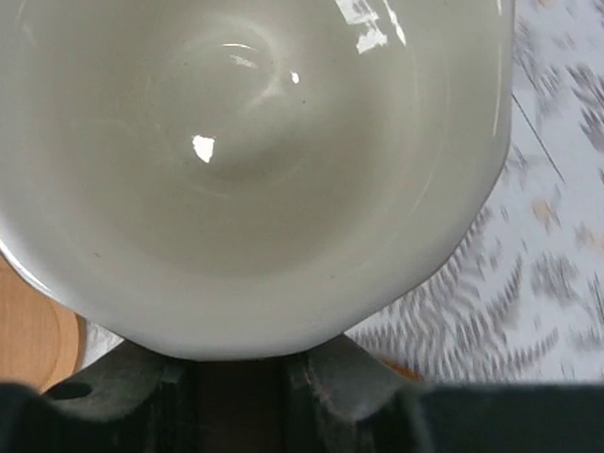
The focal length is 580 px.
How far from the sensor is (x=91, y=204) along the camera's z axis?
88 mm

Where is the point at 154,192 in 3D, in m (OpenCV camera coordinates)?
(-0.026, -0.006, 0.098)

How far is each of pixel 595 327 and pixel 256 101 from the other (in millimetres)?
269

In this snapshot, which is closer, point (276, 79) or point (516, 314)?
point (276, 79)

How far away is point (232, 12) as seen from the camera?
102 millimetres

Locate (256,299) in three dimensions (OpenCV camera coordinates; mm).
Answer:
(-7, 11, 87)

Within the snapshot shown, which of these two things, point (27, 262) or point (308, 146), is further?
point (308, 146)

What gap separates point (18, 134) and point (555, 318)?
291mm

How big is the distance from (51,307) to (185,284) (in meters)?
0.215

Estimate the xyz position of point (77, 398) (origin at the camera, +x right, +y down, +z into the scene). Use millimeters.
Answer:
(-27, 21, 68)

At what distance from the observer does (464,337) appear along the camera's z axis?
0.996 ft

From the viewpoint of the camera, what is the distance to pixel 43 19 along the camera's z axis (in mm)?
81

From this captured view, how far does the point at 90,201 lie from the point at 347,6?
5.2 centimetres

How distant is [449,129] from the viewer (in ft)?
0.285

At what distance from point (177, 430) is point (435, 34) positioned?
67 millimetres

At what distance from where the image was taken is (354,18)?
94 mm

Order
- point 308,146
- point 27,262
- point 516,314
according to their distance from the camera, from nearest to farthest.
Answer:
1. point 27,262
2. point 308,146
3. point 516,314

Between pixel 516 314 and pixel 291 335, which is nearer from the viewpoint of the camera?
pixel 291 335

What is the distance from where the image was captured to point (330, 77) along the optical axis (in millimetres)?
101

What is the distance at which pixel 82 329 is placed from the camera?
278 mm

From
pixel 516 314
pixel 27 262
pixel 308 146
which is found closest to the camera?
pixel 27 262

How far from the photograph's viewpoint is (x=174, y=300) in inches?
3.37

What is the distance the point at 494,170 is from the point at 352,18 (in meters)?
0.033
